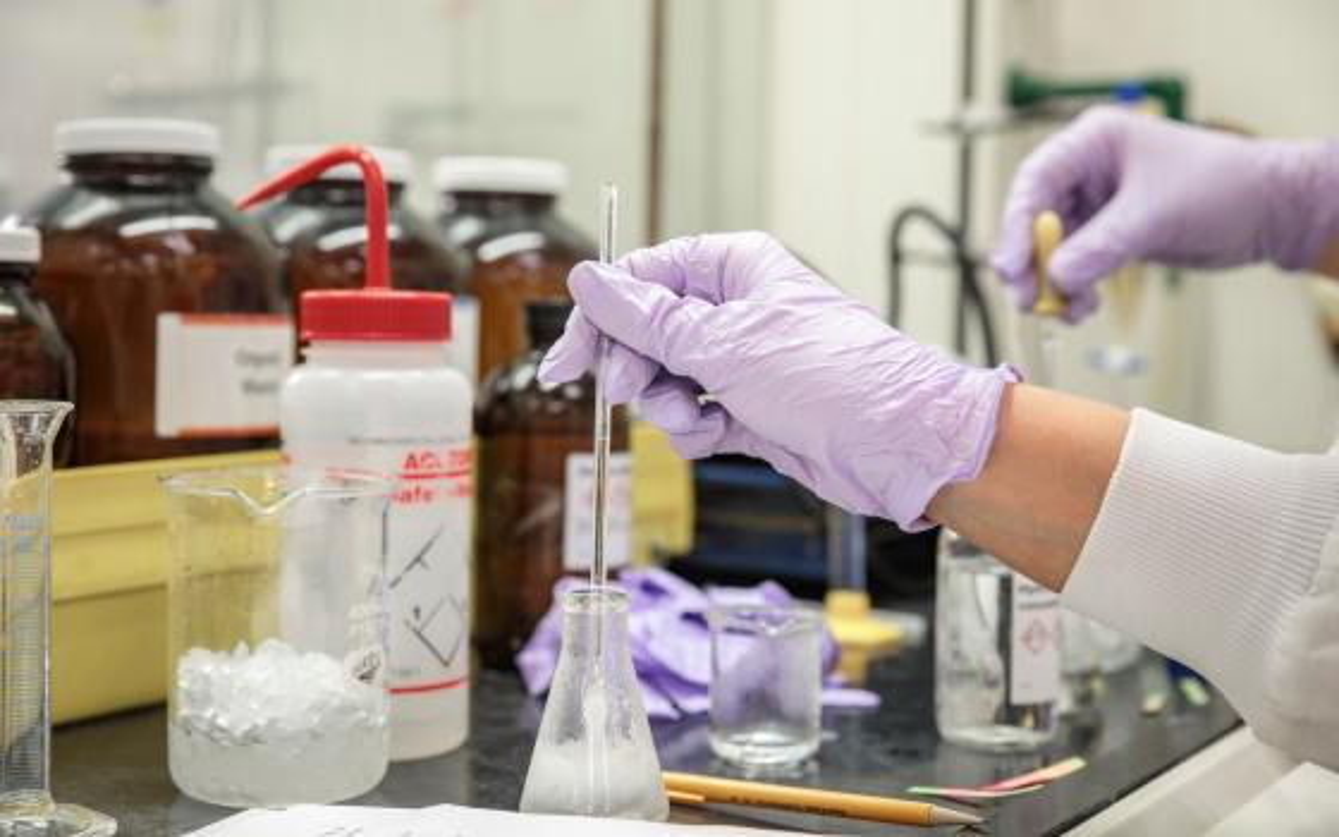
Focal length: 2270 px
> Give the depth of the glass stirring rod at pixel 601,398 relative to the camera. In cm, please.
I'd estimate 93.0 cm.
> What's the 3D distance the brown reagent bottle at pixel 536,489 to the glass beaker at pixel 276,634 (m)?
Best guess: 0.245 m.
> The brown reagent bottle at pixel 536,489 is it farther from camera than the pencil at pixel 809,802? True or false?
True
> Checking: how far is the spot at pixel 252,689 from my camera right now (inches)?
It's roughly 37.0 in from the lens.
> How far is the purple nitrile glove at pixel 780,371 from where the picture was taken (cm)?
It's about 92.3 cm away.
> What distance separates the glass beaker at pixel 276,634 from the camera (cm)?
The depth is 97.8 cm.
